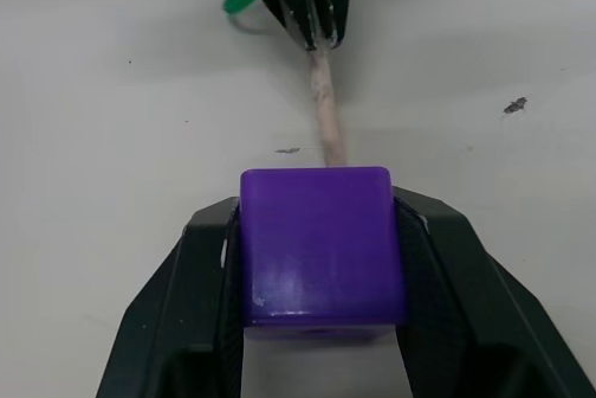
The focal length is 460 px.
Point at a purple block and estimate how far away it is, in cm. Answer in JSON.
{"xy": [318, 225], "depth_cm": 8.2}
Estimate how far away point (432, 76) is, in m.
0.132
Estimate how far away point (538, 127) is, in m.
0.123
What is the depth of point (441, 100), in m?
0.128
